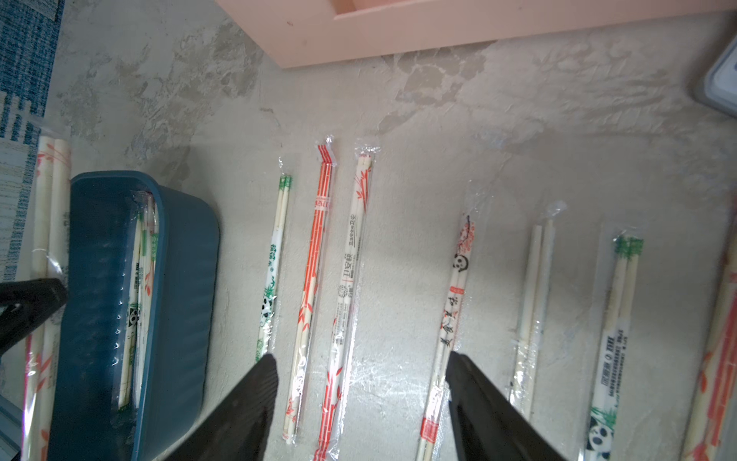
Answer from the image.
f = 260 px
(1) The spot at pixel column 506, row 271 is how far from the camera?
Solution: Approximately 18.1 centimetres.
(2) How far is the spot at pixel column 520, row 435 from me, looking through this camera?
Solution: Approximately 6.2 centimetres.
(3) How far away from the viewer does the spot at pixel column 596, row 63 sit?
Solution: Approximately 17.5 centimetres.
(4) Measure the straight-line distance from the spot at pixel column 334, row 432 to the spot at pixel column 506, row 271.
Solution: Approximately 17.9 centimetres.
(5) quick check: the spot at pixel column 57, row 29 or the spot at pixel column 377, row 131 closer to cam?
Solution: The spot at pixel column 377, row 131.
